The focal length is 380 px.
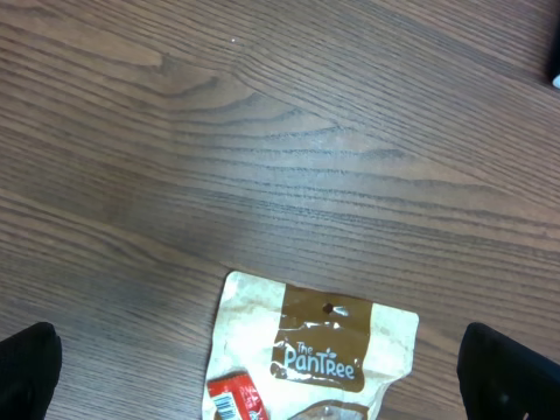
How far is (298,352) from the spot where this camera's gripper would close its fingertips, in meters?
0.209

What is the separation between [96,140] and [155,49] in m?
0.074

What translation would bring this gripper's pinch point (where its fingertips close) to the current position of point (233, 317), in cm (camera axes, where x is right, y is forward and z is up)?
(-2.7, 18.3, -4.6)

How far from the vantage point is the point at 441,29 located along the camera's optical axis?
286mm

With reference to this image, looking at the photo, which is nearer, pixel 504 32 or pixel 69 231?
pixel 69 231

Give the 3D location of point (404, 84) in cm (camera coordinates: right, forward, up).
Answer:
(9.1, 28.5, 9.2)

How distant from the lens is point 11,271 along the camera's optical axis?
246mm

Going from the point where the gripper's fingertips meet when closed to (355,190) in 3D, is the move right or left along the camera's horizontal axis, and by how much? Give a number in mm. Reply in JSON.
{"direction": "right", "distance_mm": 63}

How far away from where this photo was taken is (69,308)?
0.255 metres

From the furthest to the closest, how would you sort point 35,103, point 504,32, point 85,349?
point 504,32
point 85,349
point 35,103

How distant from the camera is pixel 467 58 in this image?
29.2cm

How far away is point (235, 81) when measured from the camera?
262 mm

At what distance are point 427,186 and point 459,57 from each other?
98mm

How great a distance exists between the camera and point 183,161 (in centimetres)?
26.1

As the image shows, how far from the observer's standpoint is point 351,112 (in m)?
0.279

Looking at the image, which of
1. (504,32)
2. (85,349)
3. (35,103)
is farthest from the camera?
(504,32)

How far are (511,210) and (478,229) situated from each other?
0.031 metres

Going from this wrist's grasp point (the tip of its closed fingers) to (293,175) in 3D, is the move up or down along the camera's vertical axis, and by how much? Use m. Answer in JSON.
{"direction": "up", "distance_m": 0.059}

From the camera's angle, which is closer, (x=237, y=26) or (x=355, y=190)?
(x=237, y=26)

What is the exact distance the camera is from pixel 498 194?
1.009 feet

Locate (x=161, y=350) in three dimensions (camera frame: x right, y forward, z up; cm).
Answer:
(-8.7, 27.0, -10.3)

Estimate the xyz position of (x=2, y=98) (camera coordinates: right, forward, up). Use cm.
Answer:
(-18.2, 23.5, 7.3)

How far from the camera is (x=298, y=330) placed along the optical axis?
0.944 feet

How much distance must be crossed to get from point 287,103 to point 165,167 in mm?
97

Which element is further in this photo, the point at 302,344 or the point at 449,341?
the point at 449,341

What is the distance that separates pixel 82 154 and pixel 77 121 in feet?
0.072

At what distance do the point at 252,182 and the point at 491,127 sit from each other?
189mm
